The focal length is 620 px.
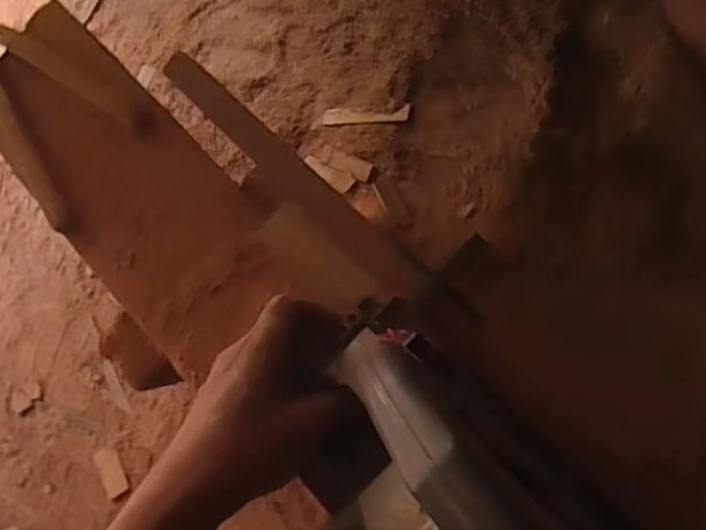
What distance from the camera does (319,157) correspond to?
1187 millimetres

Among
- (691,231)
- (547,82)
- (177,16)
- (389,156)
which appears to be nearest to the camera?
(691,231)

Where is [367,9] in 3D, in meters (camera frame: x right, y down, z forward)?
(0.028, -0.483, 1.168)

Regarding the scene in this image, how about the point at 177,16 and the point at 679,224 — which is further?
the point at 177,16

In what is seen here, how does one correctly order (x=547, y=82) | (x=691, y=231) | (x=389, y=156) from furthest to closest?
1. (x=389, y=156)
2. (x=547, y=82)
3. (x=691, y=231)

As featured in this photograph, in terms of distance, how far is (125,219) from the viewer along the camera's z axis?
58.5cm

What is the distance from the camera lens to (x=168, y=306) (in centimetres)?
56.2

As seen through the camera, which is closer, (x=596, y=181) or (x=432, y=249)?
(x=596, y=181)

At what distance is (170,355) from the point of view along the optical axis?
0.561m

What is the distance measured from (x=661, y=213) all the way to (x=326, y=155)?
57.4 centimetres

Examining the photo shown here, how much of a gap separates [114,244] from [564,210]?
0.709 meters

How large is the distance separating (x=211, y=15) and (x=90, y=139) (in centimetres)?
86.5

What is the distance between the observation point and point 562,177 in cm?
100.3

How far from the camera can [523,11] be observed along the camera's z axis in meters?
1.001

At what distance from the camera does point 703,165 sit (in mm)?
887

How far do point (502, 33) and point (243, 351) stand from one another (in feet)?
2.855

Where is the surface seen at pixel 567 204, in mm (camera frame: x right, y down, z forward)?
(348, -98, 1001)

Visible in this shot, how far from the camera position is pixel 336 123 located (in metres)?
1.185

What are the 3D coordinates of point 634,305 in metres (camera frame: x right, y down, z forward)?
(0.429, 0.062, 0.941)

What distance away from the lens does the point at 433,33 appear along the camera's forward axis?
108.1 centimetres

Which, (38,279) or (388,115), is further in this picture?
(38,279)

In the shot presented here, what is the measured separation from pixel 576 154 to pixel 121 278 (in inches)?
28.73

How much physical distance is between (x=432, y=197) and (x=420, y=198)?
2.2 centimetres
